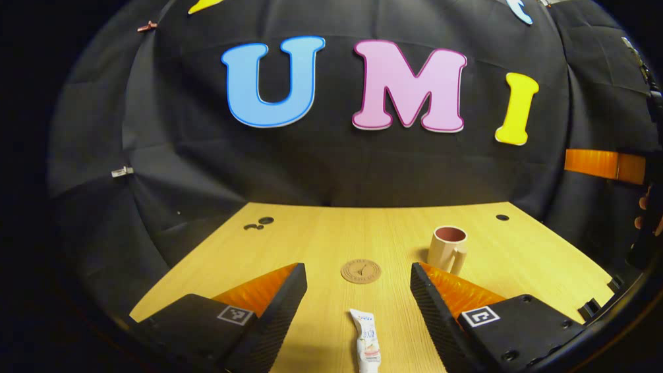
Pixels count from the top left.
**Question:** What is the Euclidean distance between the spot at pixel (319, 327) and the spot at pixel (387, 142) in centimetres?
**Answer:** 56.3 centimetres

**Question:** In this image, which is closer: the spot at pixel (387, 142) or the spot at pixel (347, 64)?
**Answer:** the spot at pixel (347, 64)

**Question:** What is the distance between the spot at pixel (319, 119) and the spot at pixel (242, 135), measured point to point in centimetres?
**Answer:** 25.8 centimetres

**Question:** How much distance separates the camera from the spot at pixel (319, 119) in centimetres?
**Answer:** 58.8 centimetres

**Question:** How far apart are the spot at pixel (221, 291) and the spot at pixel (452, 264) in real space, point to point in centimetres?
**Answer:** 50.2 centimetres

